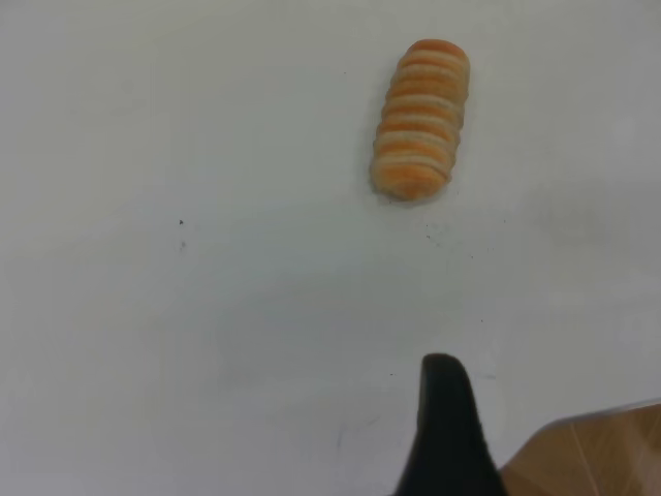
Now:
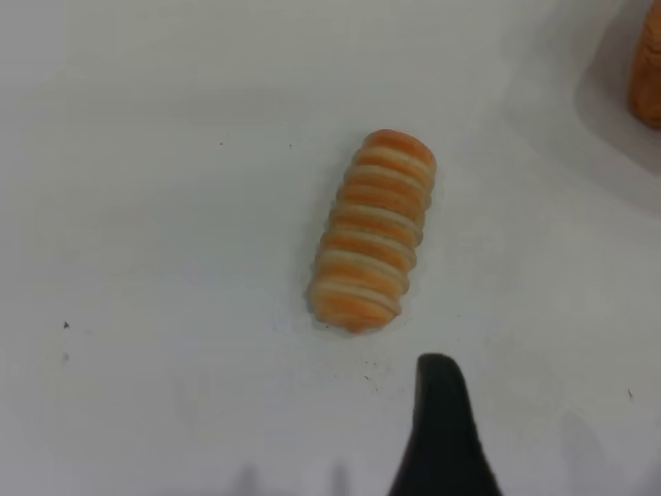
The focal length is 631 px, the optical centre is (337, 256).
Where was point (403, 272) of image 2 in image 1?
[448, 142]
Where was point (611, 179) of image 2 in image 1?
[635, 60]
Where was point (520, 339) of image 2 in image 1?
[563, 195]
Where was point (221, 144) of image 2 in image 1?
[287, 77]
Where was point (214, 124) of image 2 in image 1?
[280, 64]
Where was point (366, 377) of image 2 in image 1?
[427, 237]
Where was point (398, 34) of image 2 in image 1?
out of view
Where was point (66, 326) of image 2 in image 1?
[181, 222]
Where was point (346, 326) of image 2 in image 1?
[404, 192]
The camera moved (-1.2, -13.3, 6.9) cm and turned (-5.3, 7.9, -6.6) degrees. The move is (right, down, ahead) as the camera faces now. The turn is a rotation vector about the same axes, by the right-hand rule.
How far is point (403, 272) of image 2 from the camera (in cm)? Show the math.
In image 1: (448, 142)
Lens distortion: small
With the camera's turn undone = (448, 142) rotated by (5.3, -7.9, 6.6) degrees = (377, 92)
Disparity in y = 92 − 272 = -180 px
Pixels from centre = 92 − 256 = -164 px
Depth = (focal length × move down − pixels from centre × move ahead) / disparity = (631 × (-13.3) − (-164) × 6.9) / (-180) = (-8392.3 − (-1131.6)) / (-180) = -7260.7 / (-180) = 40.3 cm
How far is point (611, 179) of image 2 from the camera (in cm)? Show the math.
In image 1: (635, 60)
Lens distortion: small
With the camera's turn undone = (635, 60) rotated by (5.3, -7.9, 6.6) degrees = (565, 37)
Disparity in y = 37 − 179 = -142 px
Pixels from centre = 37 − 256 = -219 px
Depth = (focal length × move down − pixels from centre × move ahead) / disparity = (631 × (-13.3) − (-219) × 6.9) / (-142) = (-8392.3 − (-1511.1)) / (-142) = -6881.2 / (-142) = 48.5 cm
